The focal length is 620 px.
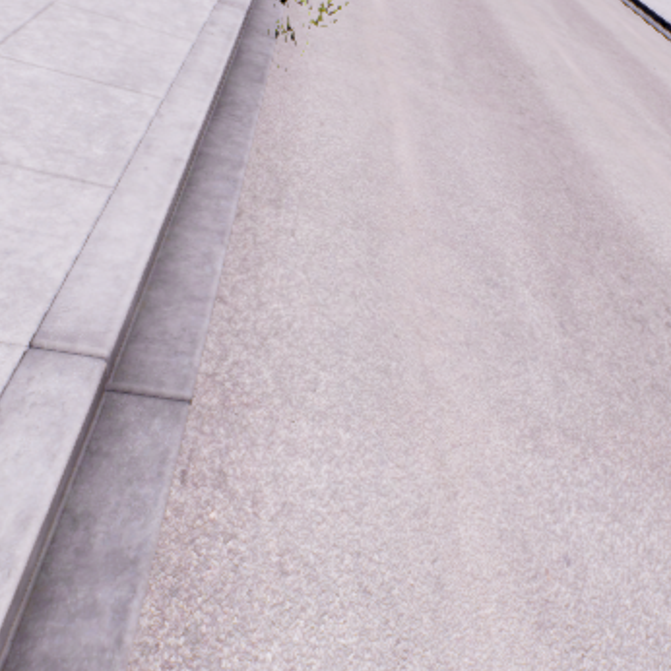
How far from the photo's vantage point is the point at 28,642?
241cm

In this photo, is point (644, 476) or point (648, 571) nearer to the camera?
point (648, 571)

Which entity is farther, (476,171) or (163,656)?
(476,171)

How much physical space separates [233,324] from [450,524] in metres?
1.65

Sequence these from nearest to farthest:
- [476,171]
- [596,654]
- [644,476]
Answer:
[596,654], [644,476], [476,171]

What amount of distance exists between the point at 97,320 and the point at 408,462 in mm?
1715

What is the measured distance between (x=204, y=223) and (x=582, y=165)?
5.00m

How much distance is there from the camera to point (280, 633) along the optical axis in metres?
2.67

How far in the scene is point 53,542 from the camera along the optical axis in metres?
2.65

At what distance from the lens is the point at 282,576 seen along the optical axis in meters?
2.83

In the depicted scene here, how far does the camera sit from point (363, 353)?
3878 mm

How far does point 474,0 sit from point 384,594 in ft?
41.5

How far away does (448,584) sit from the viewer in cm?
297

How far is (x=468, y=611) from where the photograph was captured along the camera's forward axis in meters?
2.91

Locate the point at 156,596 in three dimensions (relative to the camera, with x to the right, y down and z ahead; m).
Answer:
(-0.67, 0.98, 2.67)

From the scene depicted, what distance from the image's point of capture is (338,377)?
12.1 ft

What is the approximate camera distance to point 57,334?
3.05 m

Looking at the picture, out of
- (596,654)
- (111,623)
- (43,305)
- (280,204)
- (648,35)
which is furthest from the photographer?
(648,35)

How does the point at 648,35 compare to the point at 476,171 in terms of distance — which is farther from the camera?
the point at 648,35

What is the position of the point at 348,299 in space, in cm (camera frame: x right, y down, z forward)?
(10, -26, 420)

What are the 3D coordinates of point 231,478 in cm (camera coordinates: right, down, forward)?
(-46, 64, 309)

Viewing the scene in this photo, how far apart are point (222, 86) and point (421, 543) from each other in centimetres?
456

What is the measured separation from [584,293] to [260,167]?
2.91m
